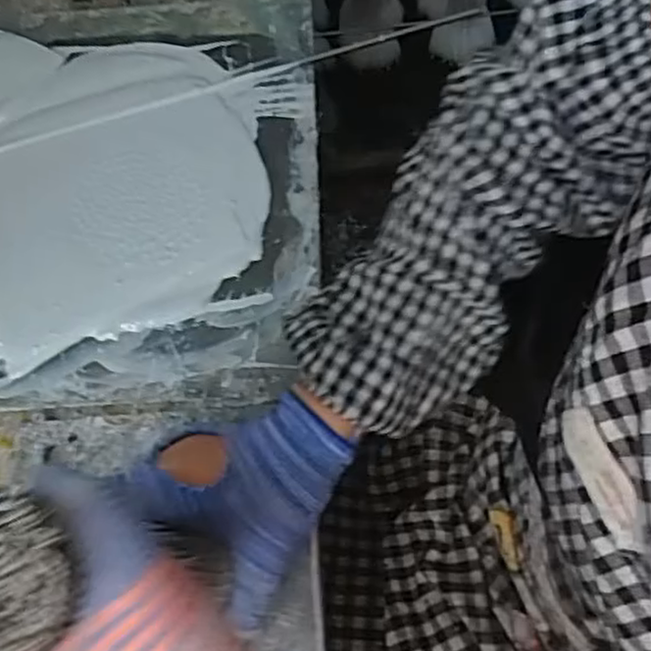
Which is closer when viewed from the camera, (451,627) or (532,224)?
(532,224)

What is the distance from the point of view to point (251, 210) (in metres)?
0.522

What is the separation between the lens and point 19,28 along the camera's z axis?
0.576 metres

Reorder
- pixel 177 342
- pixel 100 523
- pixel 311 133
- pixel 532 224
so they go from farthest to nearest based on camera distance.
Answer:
1. pixel 311 133
2. pixel 177 342
3. pixel 532 224
4. pixel 100 523

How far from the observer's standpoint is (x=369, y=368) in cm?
38.8

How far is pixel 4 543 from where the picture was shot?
0.213 metres

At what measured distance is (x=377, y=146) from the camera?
4.139ft

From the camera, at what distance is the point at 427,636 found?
0.496 meters

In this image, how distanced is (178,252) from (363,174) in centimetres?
85.1

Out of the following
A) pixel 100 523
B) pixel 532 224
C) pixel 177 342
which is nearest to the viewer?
pixel 100 523

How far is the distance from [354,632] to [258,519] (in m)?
0.191

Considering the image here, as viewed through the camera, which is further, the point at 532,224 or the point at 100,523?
the point at 532,224

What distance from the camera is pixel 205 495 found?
37.3cm

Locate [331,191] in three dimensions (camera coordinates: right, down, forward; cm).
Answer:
(1.0, -25.2, 133.8)

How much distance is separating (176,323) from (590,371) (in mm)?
289

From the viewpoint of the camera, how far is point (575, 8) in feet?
1.108

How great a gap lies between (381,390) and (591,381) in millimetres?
123

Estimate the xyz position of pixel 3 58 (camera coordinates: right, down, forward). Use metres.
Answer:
(-0.258, -0.214, 0.564)

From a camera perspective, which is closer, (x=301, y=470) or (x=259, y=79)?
(x=301, y=470)

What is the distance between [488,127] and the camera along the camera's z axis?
0.380 metres

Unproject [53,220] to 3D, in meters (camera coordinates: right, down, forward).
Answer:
(-0.200, -0.078, 0.521)

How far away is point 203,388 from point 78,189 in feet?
0.602
